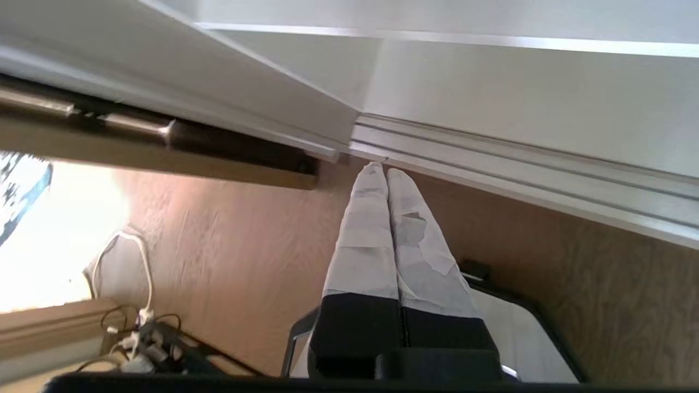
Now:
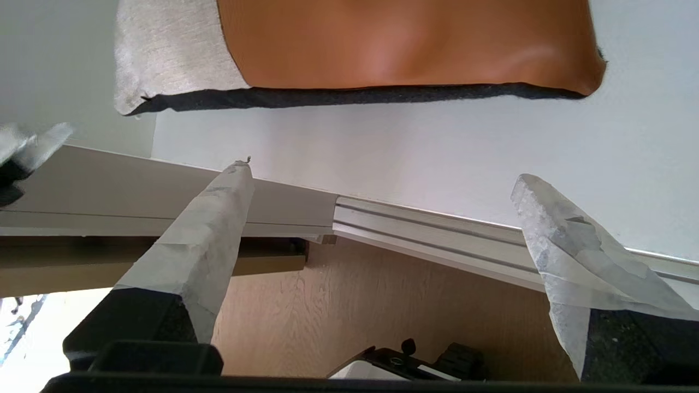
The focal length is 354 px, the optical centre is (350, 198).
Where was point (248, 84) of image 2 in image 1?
out of view
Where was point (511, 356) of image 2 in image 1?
[516, 273]
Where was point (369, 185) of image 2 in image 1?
[480, 18]
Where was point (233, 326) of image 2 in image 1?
[232, 246]
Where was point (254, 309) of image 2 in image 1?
[256, 229]
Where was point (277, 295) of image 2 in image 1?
[282, 215]
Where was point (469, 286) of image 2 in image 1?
[484, 207]
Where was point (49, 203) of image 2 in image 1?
[96, 47]
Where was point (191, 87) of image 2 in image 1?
out of view
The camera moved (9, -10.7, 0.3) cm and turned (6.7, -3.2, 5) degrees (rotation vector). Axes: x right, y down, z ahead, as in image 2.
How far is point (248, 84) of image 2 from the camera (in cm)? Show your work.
Same point in image 1: out of view, so can't triangulate
Depth by eye ≈ 25.8 cm
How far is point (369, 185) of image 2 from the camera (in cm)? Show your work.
Same point in image 1: (480, 18)
Lens distortion: small
With the camera's turn undone = (480, 18) rotated by (-6.7, 3.2, -5) degrees = (481, 53)
Disparity in y = 53 - 185 = -132 px
Pixels from centre = 53 - 198 = -145 px
Depth = (focal length · move down - pixels from centre · move ahead) / disparity = (354 · (-10.7) - (-145) · 0.3) / (-132) = (-3787.8 - (-43.5)) / (-132) = -3744.3 / (-132) = 28.4 cm
